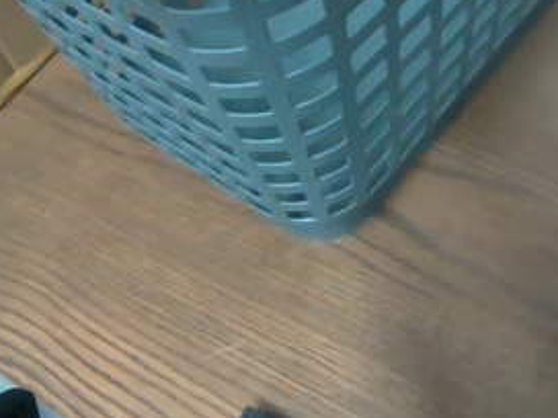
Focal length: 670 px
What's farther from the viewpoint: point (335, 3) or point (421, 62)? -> Point (421, 62).
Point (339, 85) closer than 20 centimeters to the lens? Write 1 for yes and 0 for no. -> 0
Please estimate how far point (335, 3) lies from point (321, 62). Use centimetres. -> 2.7 centimeters.
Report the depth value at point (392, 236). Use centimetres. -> 43.5 centimeters.
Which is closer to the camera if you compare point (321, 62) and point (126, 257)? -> Point (321, 62).
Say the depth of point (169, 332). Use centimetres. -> 43.9 centimeters.
